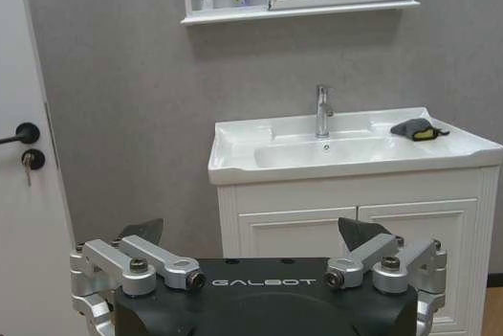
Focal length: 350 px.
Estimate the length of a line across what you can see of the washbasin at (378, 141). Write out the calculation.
Real size ≈ 79.4 cm
Opposite edges: (210, 154), (474, 135)
Apparent size = √((474 - 210)² + (154 - 135)²) = 265 px
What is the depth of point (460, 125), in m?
1.309
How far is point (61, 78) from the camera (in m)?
1.290
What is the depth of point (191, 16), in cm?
115.3
